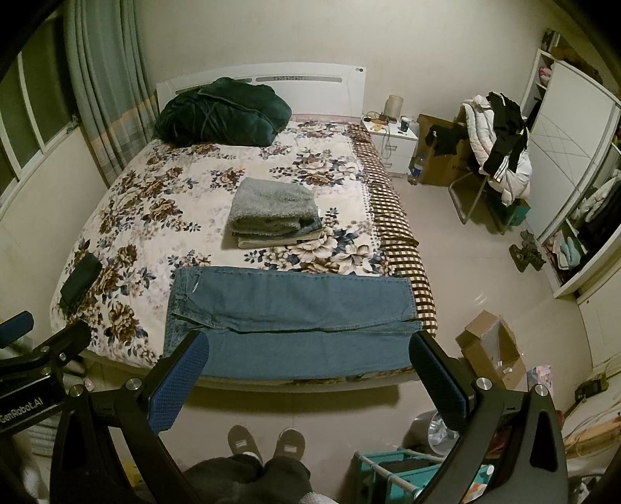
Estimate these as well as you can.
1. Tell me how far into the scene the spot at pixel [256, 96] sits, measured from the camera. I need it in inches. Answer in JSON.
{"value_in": 52.2}
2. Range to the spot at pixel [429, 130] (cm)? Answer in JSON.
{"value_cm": 165.9}
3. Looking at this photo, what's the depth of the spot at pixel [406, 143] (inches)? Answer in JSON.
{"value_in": 66.8}
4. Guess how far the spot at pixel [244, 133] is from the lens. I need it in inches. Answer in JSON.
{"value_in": 50.8}
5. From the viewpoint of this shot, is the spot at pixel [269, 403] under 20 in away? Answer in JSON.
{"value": false}
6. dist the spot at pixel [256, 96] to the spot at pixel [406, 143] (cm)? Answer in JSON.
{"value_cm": 123.0}
